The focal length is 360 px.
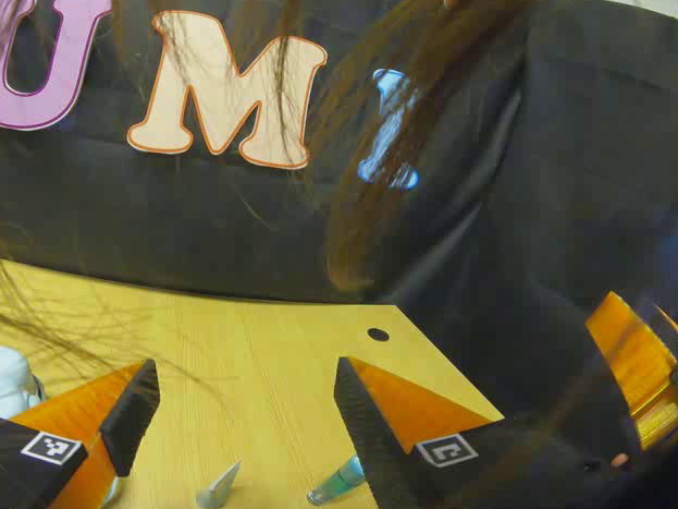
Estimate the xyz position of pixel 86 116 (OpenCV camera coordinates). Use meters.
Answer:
(-0.428, -0.271, 0.441)

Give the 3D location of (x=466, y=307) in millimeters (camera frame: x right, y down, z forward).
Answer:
(383, 182, 981)

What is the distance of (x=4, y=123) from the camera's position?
1.183 feet

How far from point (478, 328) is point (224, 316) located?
688 millimetres

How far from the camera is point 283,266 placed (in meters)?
0.766

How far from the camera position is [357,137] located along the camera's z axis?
0.684 m

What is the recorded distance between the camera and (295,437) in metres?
0.465

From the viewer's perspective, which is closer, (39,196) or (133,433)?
(133,433)

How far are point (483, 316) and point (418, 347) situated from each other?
0.240 metres

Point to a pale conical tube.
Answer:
(220, 486)

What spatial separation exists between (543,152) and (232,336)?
914 mm

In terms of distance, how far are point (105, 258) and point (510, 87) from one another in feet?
3.944

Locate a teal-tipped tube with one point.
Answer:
(336,481)

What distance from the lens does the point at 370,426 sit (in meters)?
0.105

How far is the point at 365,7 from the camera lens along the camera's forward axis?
551mm

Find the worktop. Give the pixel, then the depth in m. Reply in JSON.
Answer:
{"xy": [253, 364], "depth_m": 0.596}

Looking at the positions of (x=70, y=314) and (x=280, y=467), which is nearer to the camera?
(x=280, y=467)

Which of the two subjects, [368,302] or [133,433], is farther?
[368,302]

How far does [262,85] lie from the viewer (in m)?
0.554

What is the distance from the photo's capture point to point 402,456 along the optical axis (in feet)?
0.271
